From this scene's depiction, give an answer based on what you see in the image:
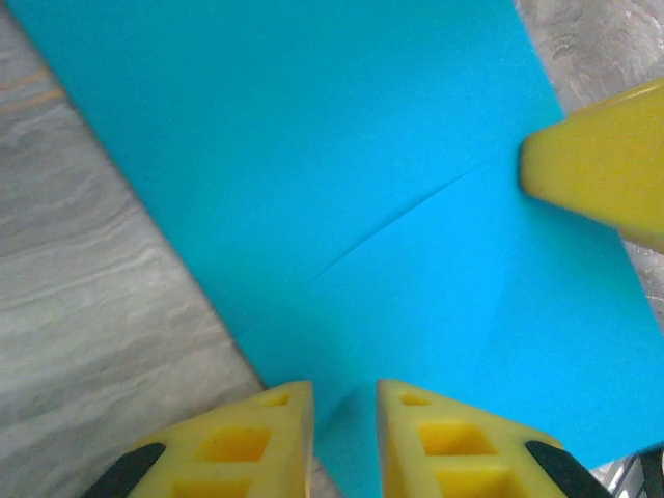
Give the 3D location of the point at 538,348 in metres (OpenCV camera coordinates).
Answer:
(0.059, 0.029, 0.118)

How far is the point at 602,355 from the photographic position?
125 millimetres

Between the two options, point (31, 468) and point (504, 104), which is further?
point (504, 104)

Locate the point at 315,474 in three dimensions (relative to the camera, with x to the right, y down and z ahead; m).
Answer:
(-0.005, 0.057, 0.102)

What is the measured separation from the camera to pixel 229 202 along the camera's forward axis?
0.08 metres

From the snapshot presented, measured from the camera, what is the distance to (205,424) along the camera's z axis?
0.231 ft

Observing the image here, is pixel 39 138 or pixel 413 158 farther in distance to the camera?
pixel 413 158

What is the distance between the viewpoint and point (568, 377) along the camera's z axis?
4.86 inches

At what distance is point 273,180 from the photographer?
3.40 inches

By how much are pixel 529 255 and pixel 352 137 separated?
60 millimetres

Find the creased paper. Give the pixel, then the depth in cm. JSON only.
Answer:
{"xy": [342, 156], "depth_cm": 9.3}

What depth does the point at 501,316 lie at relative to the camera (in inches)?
4.44

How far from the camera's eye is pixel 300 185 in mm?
89

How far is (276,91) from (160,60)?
2.3 centimetres

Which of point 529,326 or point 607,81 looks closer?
point 529,326

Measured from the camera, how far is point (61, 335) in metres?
0.07

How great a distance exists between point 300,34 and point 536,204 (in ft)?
0.25

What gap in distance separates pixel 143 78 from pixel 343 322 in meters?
0.07
